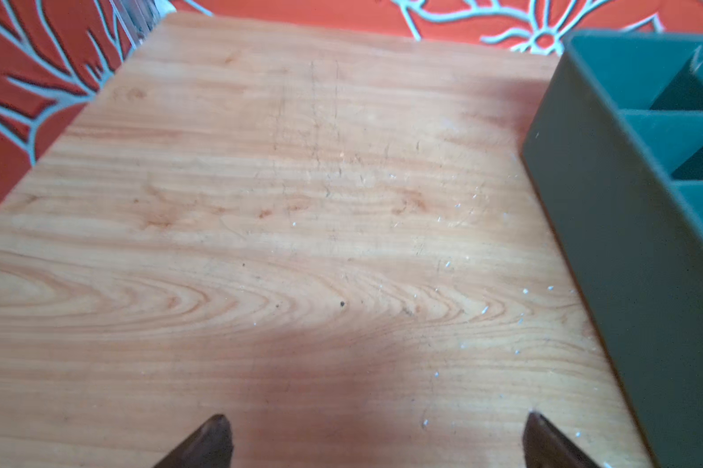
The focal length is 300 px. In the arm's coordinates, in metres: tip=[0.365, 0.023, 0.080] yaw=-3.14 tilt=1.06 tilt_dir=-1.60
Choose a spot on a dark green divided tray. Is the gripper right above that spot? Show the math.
Dark green divided tray: at (660, 143)
Where the gripper would land: (364, 447)
Offset right in the image: about 0.211 m
Offset up in the image: about 0.174 m
Image right, in the arm's axes = (cos(yaw), sin(yaw)) = (cos(-3.14), sin(-3.14)) = (-1.000, -0.002)
Image up, in the arm's axes = (-sin(yaw), cos(yaw)) = (0.002, -1.000)
Move = offset right * image right + offset up * image up = 0.211 * (-1.000, -0.002) + 0.174 * (0.002, -1.000) = (-0.211, -0.174) m
Goal = tip + move = (0.365, 0.023) + (-0.211, -0.174) = (0.154, -0.151) m
Distance to move = sqrt((-0.211)^2 + (-0.174)^2) = 0.273 m
Lined up (within 0.02 m)? 0.273 >= 0.02, so no
